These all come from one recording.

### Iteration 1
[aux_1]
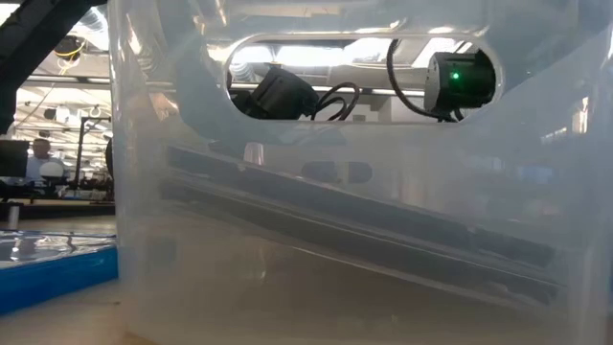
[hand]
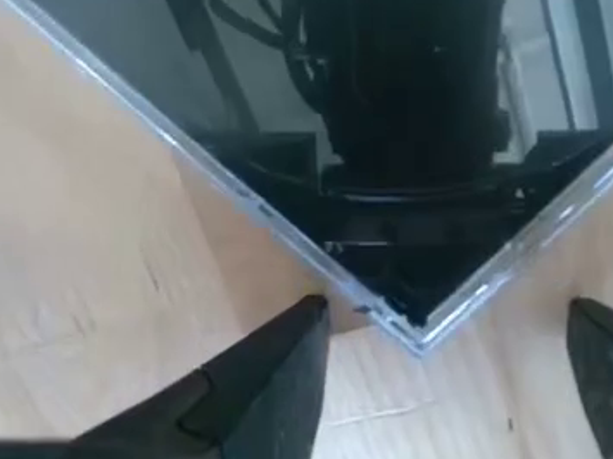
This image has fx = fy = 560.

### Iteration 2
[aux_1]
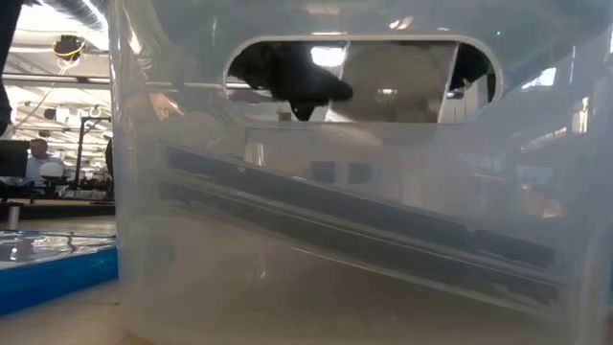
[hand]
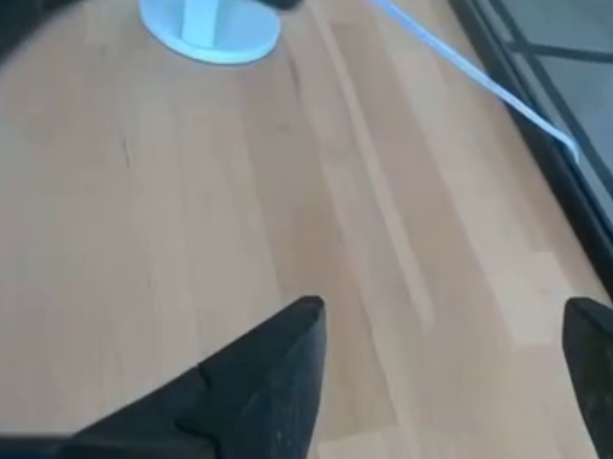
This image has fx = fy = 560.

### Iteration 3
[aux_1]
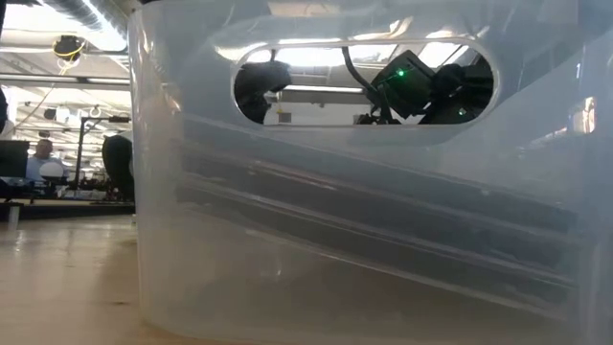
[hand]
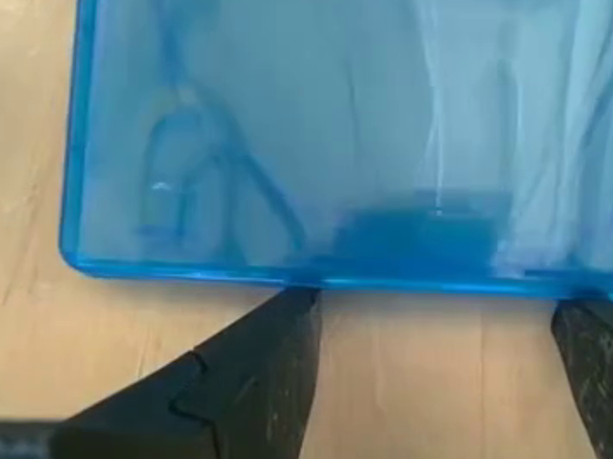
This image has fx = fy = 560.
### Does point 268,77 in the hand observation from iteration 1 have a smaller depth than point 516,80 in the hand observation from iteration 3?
Yes.

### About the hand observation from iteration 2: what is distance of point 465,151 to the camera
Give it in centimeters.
43.8 centimeters.

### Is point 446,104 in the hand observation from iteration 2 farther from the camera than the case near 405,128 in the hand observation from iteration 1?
Yes.

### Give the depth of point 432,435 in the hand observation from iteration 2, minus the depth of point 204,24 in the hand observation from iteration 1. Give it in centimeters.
20.8 centimeters.

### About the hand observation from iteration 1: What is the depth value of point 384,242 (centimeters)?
9.8 centimeters.

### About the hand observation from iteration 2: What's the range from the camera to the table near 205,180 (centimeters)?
35.7 centimeters.

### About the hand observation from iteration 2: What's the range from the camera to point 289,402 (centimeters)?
8.6 centimeters.

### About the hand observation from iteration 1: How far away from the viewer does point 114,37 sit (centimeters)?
9.2 centimeters.

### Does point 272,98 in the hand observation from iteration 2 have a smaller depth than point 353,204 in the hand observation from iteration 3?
No.

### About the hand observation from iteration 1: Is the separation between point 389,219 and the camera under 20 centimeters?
Yes.

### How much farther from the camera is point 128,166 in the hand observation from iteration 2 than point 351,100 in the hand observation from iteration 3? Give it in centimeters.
22.9 centimeters.

